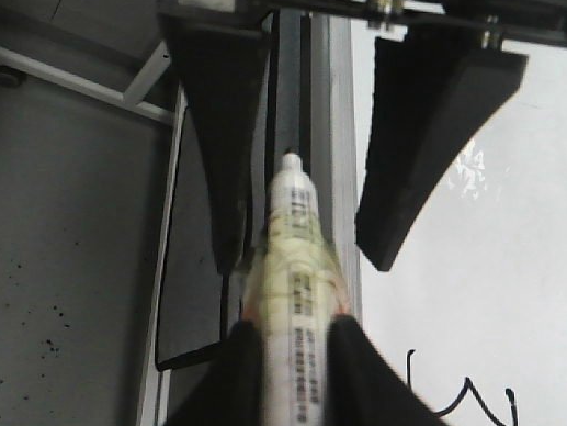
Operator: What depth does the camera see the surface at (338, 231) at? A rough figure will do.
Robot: About 38 cm.
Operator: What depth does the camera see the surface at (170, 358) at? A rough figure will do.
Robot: About 63 cm.
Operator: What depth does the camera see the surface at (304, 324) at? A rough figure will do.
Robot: About 11 cm.
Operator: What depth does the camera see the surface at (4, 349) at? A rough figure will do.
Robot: About 96 cm.
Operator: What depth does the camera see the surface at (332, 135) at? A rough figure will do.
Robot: About 41 cm.
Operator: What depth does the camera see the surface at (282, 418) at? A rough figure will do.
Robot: About 9 cm.
